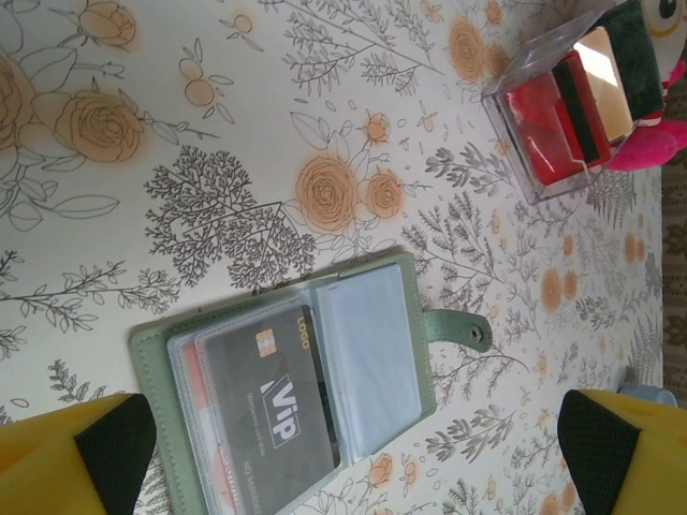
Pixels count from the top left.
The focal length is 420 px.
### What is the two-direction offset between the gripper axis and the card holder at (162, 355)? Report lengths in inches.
To line the gripper up with the card holder at (162, 355) in its own frame, it should move 3.0in to the left and 1.4in down.

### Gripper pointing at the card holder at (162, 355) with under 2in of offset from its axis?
Nope.

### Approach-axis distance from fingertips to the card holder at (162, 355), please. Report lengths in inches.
The axial distance from the jaws to the card holder at (162, 355) is 2.4in.

